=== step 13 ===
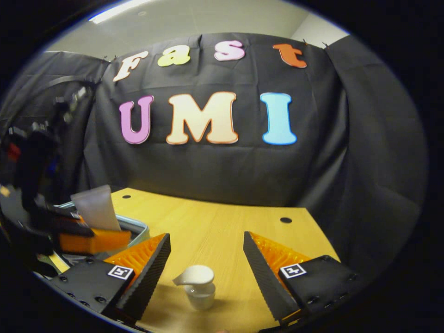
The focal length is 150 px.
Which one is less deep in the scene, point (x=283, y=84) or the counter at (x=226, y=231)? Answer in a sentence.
The nearer one is the counter at (x=226, y=231).
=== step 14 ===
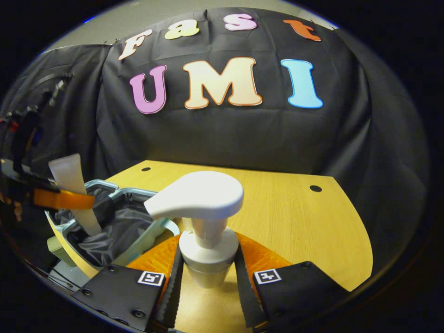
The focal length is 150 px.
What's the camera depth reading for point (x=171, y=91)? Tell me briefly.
Depth: 654 mm.
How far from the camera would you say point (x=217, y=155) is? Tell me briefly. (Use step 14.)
Around 767 mm.
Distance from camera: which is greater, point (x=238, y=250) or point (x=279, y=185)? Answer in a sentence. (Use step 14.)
That's point (x=279, y=185).
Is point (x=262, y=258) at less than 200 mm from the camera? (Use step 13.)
Yes.
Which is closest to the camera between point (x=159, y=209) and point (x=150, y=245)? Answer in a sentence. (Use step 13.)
Point (x=150, y=245) is the nearer one.
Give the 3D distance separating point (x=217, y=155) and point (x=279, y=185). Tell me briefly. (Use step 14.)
Approximately 356 mm.
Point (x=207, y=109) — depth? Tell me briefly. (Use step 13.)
About 712 mm from the camera.
